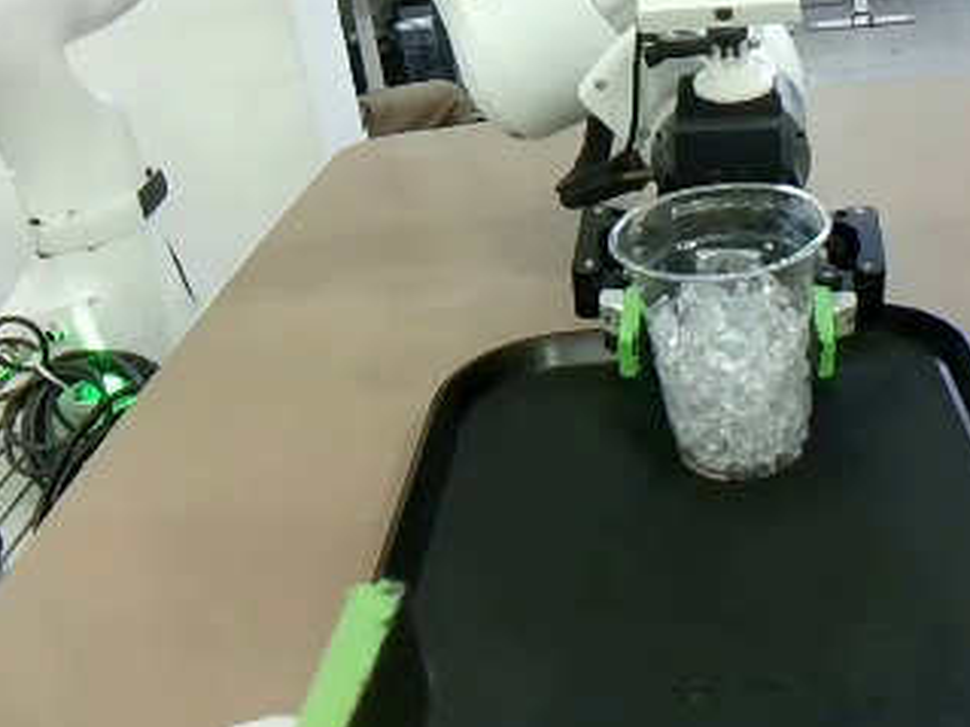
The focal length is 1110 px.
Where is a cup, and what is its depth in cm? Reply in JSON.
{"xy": [749, 308], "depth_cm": 41.9}
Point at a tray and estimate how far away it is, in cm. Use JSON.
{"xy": [722, 710], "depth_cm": 32.8}
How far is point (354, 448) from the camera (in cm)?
51.7
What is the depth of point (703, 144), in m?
0.51
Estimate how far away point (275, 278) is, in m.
0.74
